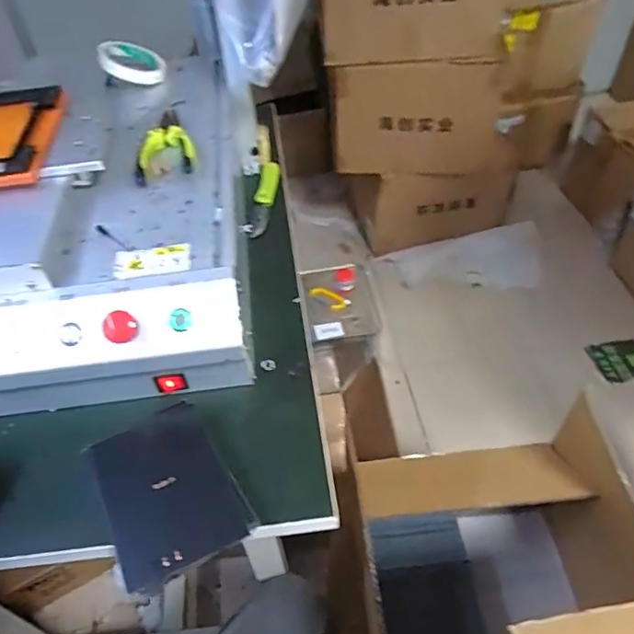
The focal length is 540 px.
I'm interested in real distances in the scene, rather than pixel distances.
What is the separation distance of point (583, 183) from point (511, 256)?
30.2 cm

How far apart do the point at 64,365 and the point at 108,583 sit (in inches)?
34.73

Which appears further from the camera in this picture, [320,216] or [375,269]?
[320,216]

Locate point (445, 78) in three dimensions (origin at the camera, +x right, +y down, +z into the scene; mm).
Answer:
(332, -615, 1477)

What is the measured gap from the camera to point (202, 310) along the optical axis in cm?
47.9

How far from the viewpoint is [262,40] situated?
2.232ft

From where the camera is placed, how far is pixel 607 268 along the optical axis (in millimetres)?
1693

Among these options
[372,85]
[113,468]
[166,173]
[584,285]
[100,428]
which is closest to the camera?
[113,468]

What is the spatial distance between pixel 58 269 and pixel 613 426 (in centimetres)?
134.6

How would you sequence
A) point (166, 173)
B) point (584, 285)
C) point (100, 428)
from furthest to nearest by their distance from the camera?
point (584, 285)
point (166, 173)
point (100, 428)

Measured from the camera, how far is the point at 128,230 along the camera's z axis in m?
0.547

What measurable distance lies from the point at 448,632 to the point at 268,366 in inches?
17.78

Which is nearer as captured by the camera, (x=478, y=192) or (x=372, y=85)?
(x=372, y=85)

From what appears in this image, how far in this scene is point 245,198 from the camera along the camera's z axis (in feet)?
2.561

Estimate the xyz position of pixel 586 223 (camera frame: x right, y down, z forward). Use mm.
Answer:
(851, -290, 1777)

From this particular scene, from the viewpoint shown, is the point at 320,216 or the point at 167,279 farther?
the point at 320,216

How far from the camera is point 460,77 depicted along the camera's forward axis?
1465 mm

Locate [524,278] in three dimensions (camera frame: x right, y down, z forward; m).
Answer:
(0.654, -0.116, 1.753)

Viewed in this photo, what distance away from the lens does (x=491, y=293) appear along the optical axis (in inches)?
68.56

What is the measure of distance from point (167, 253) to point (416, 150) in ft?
4.122

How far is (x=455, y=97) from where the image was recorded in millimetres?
1505

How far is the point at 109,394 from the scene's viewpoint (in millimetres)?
528

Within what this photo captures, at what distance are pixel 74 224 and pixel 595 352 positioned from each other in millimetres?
1441
